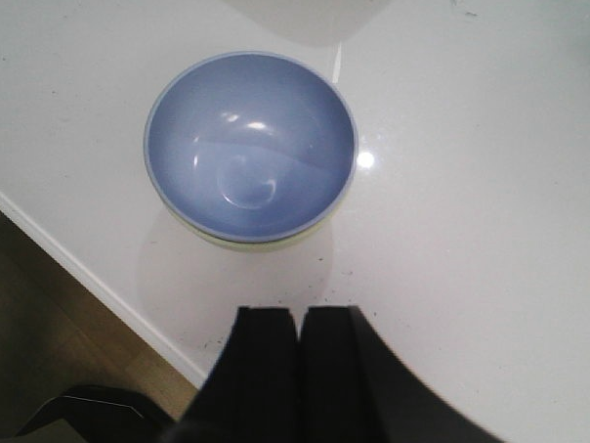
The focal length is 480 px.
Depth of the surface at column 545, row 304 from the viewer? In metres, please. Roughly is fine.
0.34 metres
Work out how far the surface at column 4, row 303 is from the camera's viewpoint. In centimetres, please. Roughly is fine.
109 centimetres
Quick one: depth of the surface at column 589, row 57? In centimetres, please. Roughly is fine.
44 centimetres
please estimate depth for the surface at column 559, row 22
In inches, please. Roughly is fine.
18 inches
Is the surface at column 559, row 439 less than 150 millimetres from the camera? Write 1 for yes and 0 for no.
0
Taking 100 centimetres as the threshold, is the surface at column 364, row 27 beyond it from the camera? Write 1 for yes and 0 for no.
0
